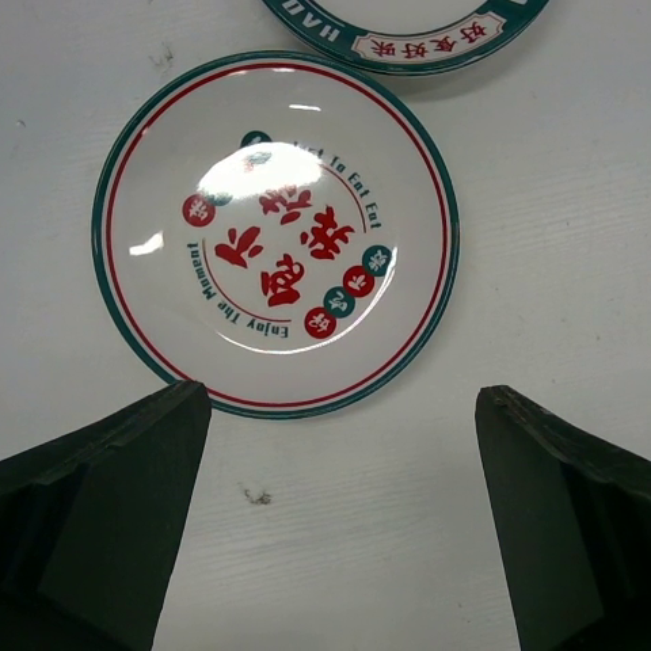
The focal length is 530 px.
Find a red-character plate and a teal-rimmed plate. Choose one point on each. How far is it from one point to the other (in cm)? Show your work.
Red-character plate: at (275, 213), depth ≈ 30.3 cm
Teal-rimmed plate: at (389, 37), depth ≈ 30.4 cm
Difference across the image ≈ 12.2 cm
Depth difference = 30.4 - 30.3 = 0.1 cm
Straight-line distance = sqrt(difference across the image^2 + depth difference^2) = sqrt(12.2^2 + 0.1^2) = 12.2 cm
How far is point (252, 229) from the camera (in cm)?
30.3
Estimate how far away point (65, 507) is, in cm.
7.9
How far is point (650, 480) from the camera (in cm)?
7.9
